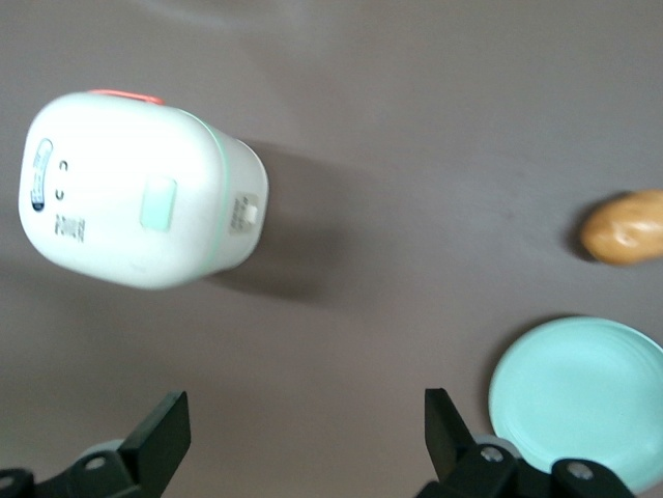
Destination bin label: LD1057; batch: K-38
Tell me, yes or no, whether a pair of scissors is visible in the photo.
No

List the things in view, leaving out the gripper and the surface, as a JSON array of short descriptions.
["white rounded appliance", "light turquoise plate", "brown oval food-like item"]

how far between the plate seen at x=579, y=398 and the spot at pixel x=500, y=95
(in cm)
35.1

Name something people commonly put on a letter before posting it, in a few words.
A postage stamp

What's the camera's distance to the plate seen at x=579, y=398? (in cm)
44.4

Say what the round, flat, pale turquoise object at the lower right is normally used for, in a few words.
Serving or holding food

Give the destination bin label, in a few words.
LD1057

